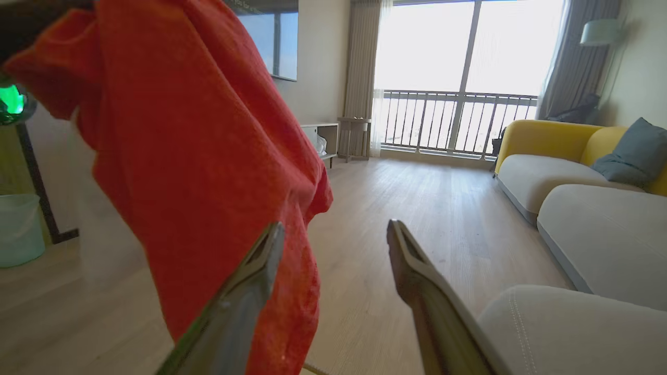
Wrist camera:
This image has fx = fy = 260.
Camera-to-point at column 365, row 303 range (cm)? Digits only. 87.1
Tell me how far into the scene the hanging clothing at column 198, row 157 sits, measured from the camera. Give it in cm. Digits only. 13.9
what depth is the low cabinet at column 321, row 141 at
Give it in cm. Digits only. 250.2
